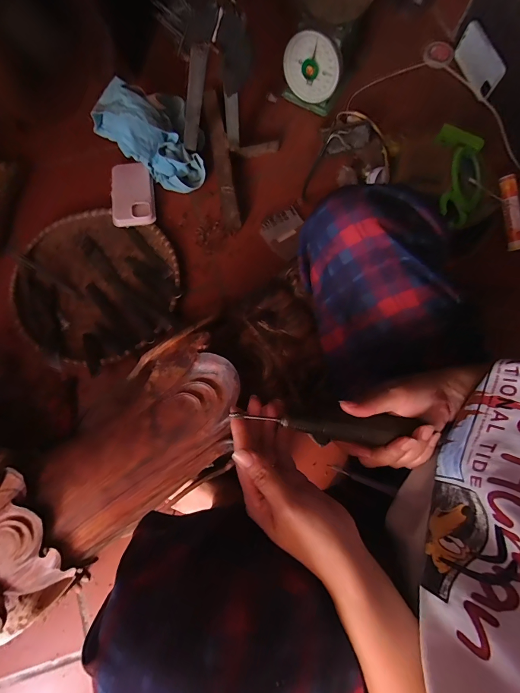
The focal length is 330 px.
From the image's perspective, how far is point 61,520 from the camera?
42.1cm

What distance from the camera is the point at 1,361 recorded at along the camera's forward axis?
26.87 inches

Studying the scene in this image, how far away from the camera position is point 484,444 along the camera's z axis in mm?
268

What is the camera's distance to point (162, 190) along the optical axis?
760 mm

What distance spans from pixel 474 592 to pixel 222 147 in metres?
0.83

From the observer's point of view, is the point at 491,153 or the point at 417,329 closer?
the point at 417,329

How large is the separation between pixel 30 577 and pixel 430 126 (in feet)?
4.17

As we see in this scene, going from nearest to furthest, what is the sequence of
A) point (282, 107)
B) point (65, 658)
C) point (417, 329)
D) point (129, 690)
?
point (129, 690) → point (417, 329) → point (65, 658) → point (282, 107)

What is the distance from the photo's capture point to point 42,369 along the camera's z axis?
68.4 centimetres

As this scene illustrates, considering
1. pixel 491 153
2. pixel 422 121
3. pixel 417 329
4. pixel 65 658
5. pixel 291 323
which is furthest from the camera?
pixel 422 121

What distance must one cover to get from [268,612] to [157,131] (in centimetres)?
80.8

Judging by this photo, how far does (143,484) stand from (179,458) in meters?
0.06

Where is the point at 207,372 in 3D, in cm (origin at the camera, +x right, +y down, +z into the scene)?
(-7.6, 3.7, 47.4)

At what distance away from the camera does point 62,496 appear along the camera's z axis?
1.395ft

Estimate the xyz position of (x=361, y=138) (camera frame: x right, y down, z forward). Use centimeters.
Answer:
(22.2, -45.4, 72.4)

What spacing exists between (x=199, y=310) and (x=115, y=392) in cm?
23.1

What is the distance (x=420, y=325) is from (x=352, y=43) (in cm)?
70.7

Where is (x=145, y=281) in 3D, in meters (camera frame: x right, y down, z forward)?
(-0.241, -0.136, 0.699)

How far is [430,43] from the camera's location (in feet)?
2.64

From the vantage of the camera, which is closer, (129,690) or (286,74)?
(129,690)

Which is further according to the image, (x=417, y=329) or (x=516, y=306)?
(x=516, y=306)

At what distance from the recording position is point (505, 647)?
192 millimetres

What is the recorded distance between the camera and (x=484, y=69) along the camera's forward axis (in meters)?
0.75
